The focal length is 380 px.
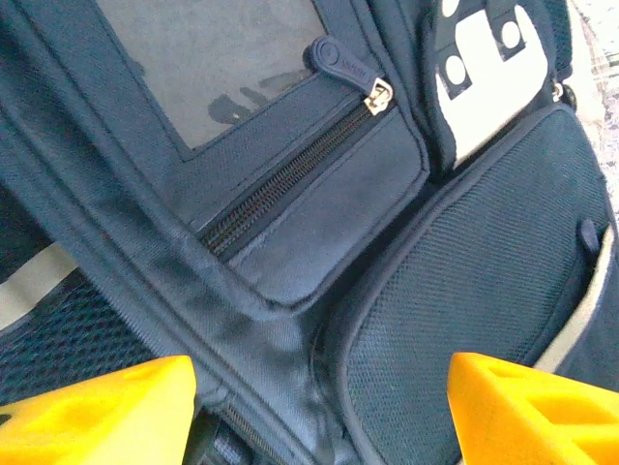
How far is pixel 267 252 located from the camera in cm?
13.1

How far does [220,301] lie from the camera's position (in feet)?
0.418

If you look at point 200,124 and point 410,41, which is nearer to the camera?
point 200,124

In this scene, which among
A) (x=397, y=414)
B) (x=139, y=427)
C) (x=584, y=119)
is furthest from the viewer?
(x=584, y=119)

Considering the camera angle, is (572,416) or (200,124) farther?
(200,124)

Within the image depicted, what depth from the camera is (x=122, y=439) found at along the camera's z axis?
62 mm

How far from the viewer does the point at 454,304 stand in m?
0.180

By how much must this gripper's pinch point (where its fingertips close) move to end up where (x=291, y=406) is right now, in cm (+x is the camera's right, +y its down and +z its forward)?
(-1.0, 3.1, 5.2)

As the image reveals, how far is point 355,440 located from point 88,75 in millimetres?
157

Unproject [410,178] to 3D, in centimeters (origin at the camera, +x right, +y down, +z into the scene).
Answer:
(4.3, -2.4, 17.0)

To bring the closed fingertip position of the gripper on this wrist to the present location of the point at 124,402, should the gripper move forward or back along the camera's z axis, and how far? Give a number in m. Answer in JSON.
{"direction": "back", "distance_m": 0.025}

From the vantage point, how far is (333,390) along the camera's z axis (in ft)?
0.475

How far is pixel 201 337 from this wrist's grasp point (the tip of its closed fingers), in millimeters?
49

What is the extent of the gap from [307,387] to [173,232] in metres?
0.082

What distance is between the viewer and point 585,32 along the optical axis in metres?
0.502

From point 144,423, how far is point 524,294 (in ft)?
0.688

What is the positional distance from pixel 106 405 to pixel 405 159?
0.470ft

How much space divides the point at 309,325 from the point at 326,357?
1.4 cm

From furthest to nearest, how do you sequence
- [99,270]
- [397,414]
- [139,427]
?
1. [397,414]
2. [99,270]
3. [139,427]

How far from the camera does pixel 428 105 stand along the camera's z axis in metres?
0.179

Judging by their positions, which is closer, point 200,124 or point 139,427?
point 139,427

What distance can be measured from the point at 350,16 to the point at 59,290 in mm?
150

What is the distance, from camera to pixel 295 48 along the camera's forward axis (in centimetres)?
14.6

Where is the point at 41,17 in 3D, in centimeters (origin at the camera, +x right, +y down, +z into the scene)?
(-7.2, -5.6, 9.9)

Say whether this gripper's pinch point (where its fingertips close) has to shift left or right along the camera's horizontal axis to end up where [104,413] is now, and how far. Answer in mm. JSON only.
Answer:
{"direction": "left", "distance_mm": 39}

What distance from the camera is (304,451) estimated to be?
0.149 m

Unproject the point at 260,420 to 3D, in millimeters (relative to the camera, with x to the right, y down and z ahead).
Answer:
(-20, 68, 137)
